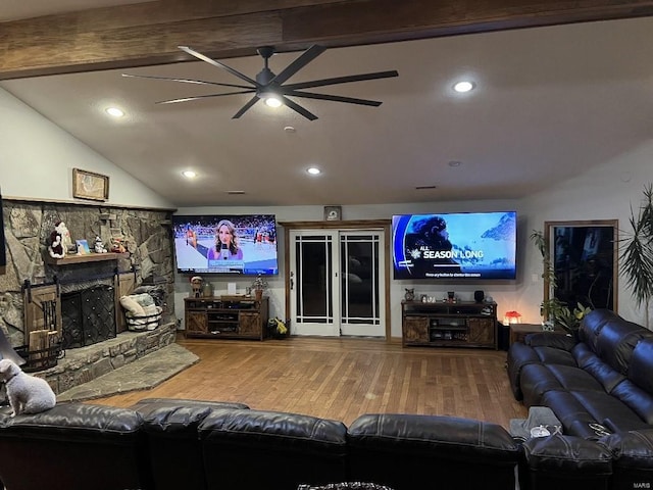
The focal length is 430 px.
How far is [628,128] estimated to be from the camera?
438cm

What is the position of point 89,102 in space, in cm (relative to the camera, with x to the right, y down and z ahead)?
(-249, -150, 455)

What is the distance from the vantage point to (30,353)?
14.7ft

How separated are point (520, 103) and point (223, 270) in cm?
523

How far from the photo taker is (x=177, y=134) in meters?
5.06

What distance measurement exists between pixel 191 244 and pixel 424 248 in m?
3.91

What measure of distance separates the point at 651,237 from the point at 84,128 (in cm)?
637

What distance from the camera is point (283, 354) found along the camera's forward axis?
6465 millimetres

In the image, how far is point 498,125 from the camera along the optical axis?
14.4 feet

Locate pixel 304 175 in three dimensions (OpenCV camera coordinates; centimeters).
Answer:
(-31, -98, 607)

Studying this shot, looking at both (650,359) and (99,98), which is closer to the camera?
(650,359)

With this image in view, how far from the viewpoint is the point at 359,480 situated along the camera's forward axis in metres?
1.81

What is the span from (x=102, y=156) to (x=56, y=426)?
469 centimetres

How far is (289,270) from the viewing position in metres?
7.60

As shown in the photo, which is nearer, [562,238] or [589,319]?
[589,319]

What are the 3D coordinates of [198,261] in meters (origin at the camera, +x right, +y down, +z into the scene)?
(-2.20, 0.29, 7.45)

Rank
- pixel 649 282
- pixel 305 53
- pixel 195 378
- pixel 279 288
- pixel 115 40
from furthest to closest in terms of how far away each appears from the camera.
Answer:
pixel 279 288 > pixel 195 378 > pixel 649 282 > pixel 115 40 > pixel 305 53

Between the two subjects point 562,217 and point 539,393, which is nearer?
point 539,393

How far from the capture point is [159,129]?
4.97 metres

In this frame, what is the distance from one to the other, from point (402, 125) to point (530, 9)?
81.1 inches

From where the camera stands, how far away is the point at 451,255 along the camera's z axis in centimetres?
656

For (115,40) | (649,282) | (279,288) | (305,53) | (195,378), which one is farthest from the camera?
(279,288)

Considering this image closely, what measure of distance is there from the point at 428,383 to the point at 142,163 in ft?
15.6
